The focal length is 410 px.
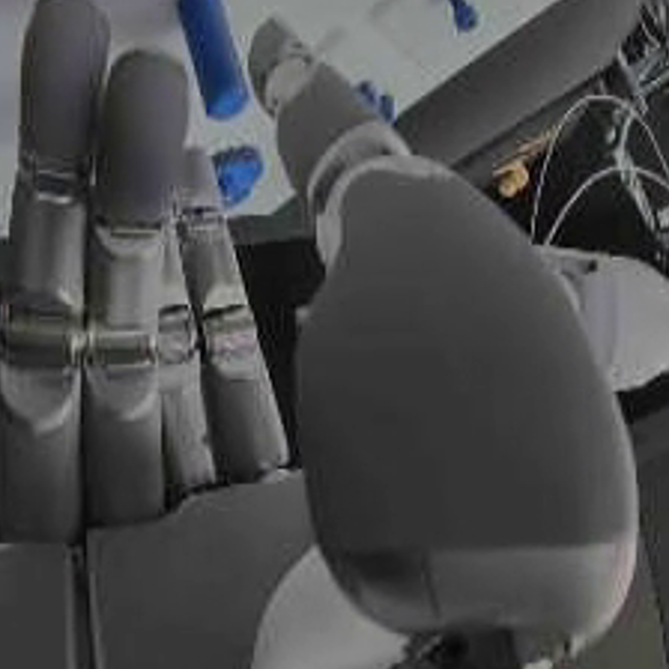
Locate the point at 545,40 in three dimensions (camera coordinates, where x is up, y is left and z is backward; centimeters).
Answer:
(22.7, -22.2, -33.0)

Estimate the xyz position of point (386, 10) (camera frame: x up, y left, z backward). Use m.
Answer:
(0.137, -0.031, -0.183)

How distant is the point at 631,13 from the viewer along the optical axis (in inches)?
13.99

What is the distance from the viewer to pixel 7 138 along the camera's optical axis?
5.05 inches

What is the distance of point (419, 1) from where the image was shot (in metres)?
0.183

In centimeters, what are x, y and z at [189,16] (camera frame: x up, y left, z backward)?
(8.4, 4.8, -10.9)

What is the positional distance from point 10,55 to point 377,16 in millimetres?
178

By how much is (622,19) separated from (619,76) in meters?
0.782

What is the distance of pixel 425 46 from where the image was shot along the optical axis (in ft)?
0.775

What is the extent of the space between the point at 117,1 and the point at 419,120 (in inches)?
13.74

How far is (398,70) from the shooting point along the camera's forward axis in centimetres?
25.8

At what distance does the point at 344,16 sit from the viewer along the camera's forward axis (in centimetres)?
17.4

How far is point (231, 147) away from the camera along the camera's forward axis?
25.2 centimetres

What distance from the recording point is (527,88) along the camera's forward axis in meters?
0.465

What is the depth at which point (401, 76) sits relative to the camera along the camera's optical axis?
0.268 meters
